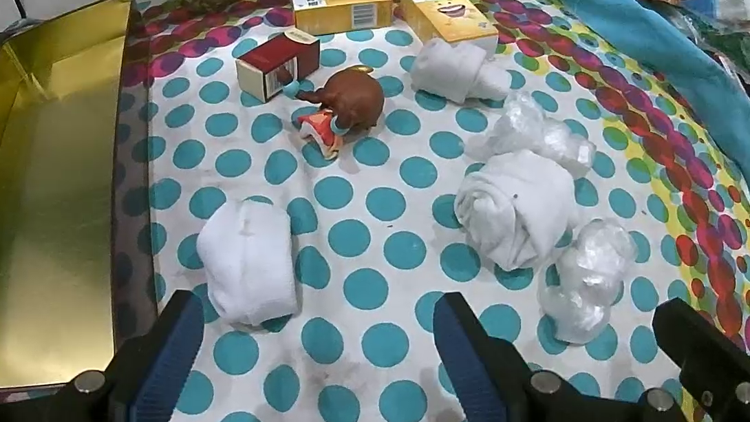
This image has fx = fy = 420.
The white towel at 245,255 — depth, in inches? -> 7.7in
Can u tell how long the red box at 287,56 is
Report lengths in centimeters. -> 6.9cm
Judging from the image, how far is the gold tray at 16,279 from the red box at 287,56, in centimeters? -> 25.0cm
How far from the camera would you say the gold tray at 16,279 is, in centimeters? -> 22.9cm
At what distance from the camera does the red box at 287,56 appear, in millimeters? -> 293mm
